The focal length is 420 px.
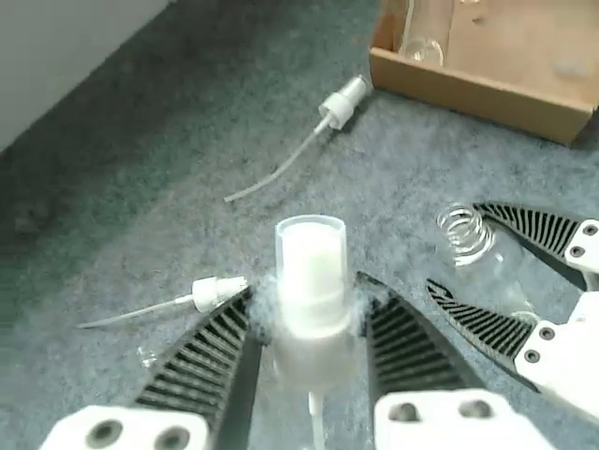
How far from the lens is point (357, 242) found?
31.1 cm

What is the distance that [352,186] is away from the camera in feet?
1.068

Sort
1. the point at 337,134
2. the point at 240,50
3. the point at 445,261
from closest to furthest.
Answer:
1. the point at 445,261
2. the point at 337,134
3. the point at 240,50

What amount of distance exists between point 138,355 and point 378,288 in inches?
10.30

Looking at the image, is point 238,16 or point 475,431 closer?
point 475,431

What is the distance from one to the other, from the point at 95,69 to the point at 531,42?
1.278 ft

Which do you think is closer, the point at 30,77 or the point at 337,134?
the point at 337,134

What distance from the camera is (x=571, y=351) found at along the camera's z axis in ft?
0.488

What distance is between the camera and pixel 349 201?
322 mm

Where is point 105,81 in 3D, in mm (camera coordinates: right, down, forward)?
(-188, -139, 409)

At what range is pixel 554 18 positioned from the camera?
33.0cm

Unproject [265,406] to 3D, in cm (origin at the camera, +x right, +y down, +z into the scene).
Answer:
(-2.3, 12.3, 28.8)

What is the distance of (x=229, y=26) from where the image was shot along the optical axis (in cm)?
39.7

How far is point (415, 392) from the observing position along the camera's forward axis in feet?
0.262

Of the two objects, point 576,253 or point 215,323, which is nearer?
point 215,323

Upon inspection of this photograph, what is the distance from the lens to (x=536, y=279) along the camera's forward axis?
0.280 metres

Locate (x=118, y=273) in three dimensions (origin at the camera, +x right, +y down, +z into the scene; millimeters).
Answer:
(-148, 39, 345)

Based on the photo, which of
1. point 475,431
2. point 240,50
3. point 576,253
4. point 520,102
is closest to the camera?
point 475,431

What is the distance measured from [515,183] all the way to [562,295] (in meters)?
0.082

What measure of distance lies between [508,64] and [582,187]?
0.110m

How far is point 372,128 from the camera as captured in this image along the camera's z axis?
1.104ft

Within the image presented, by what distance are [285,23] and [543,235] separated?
11.68 inches

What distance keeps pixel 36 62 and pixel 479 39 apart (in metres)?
0.384
